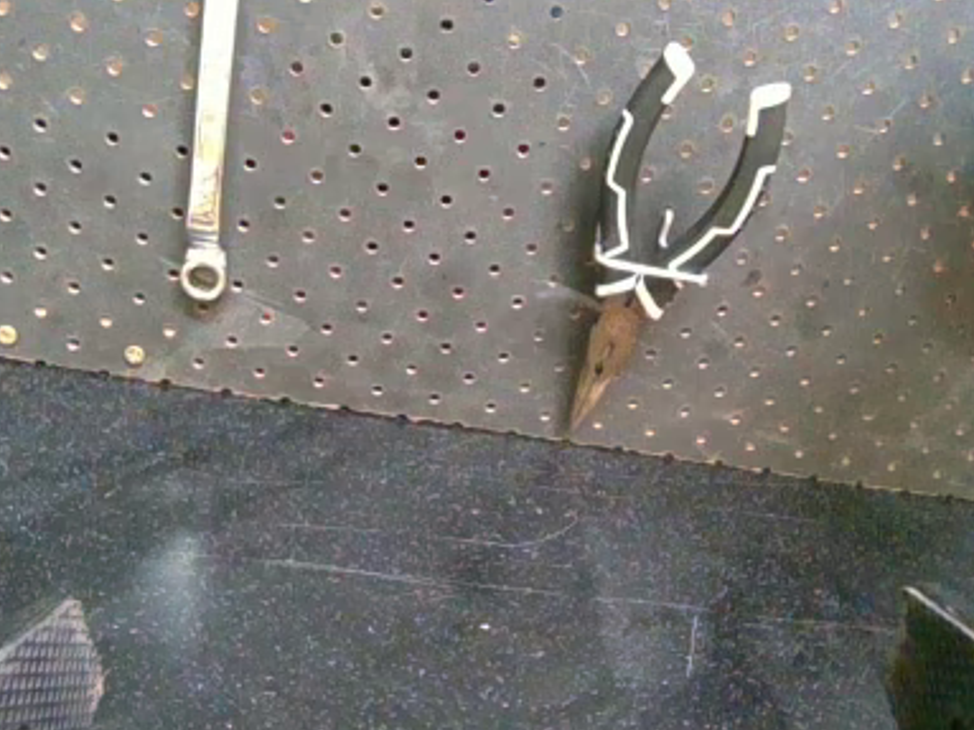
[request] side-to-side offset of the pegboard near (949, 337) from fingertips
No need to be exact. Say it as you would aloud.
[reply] right: eight inches
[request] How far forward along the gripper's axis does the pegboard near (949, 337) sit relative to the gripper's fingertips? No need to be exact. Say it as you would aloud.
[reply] eleven inches
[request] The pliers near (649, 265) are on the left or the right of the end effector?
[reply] right
